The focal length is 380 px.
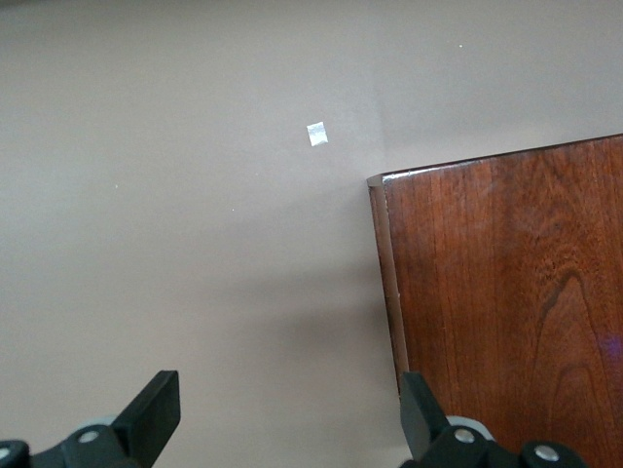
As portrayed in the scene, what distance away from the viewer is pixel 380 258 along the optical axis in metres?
0.541

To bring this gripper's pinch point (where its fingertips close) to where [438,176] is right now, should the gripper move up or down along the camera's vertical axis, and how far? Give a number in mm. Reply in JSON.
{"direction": "up", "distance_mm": 116}

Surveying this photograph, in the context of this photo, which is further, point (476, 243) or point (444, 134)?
point (444, 134)

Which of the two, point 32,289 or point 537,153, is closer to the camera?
point 537,153

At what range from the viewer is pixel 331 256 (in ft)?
1.828

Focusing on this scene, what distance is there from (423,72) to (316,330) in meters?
0.399

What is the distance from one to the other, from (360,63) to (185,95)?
25.3 cm

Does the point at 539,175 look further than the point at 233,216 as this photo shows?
No

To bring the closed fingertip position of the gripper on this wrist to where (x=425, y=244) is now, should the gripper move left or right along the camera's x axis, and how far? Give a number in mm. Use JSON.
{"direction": "right", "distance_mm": 110}

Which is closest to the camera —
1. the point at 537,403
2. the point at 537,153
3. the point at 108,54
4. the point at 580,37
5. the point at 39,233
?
the point at 537,153

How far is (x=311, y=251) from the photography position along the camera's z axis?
0.558 meters

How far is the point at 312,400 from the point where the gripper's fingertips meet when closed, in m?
0.463

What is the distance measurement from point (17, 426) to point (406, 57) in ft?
2.789

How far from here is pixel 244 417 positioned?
59.9cm

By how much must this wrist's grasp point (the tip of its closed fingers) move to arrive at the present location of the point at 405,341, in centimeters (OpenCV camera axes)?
(9.5, 3.5, 18.8)

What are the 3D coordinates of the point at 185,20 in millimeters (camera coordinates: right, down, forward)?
(-182, -306, 527)

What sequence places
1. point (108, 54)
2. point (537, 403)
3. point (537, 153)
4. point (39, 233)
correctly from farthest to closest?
point (39, 233)
point (108, 54)
point (537, 403)
point (537, 153)

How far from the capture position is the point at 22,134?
563 mm

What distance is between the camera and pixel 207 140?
54.7 centimetres

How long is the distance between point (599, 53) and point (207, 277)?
2.053 feet

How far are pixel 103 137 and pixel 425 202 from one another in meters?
0.482

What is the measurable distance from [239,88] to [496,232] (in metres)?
0.394

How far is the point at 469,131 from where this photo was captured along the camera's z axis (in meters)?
0.522

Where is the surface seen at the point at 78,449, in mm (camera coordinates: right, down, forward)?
(-65, 58, 102)

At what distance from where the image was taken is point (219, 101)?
21.19 inches

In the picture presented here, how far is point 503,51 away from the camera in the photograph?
1.659 feet

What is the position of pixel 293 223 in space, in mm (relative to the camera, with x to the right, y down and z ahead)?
(-31, -21, 555)
